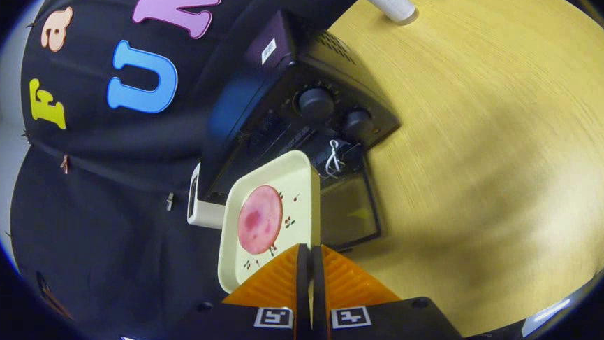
Need depth of pixel column 400, row 28 from the camera.

about 31.7 cm

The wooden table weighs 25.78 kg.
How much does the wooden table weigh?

25.78 kg

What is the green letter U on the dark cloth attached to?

No U is green; they're blue and purple.

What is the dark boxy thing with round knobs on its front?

It looks like a black toaster oven.

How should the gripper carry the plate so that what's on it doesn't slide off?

Keep it level and move it slowly while holding the rim firmly.

